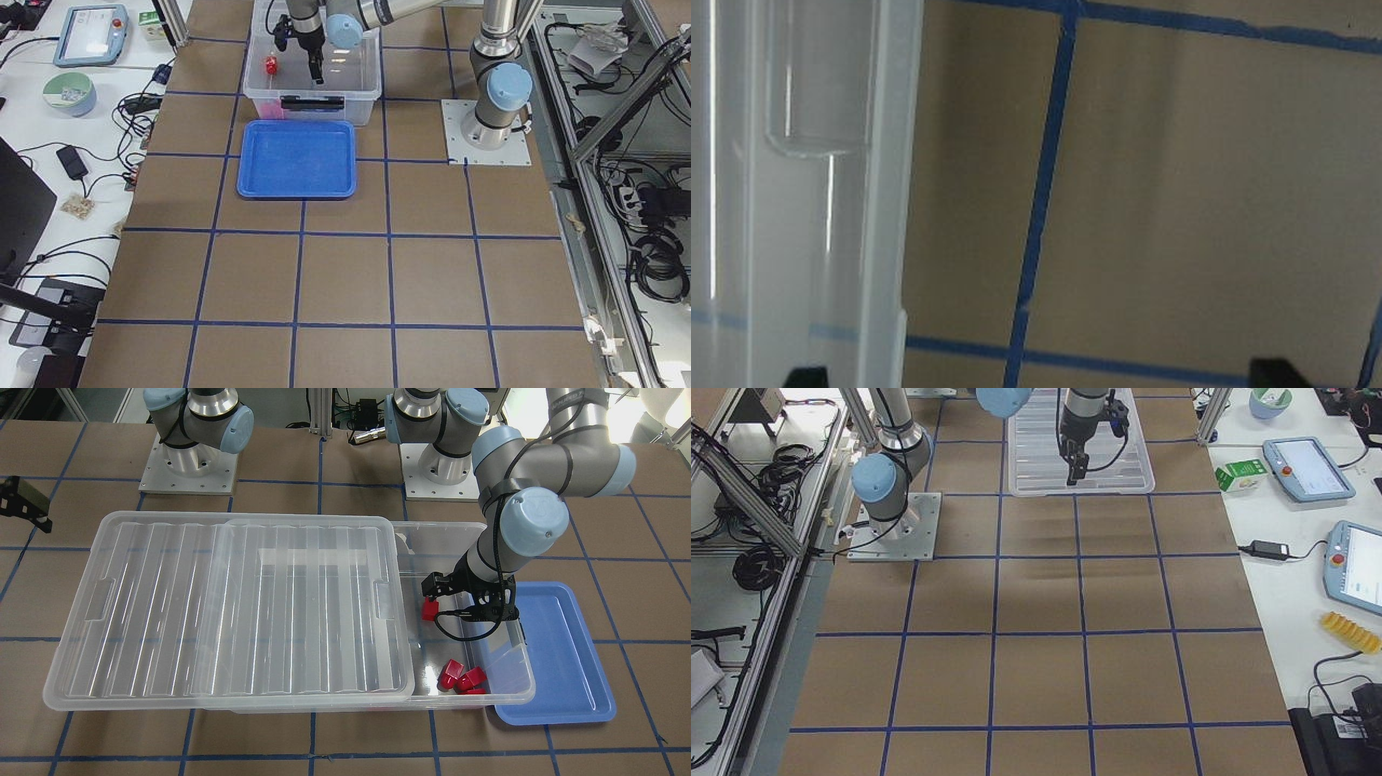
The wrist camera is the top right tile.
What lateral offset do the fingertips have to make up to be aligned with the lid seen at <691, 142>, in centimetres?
20 centimetres left

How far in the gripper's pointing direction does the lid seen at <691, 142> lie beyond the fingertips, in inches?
around 12 inches

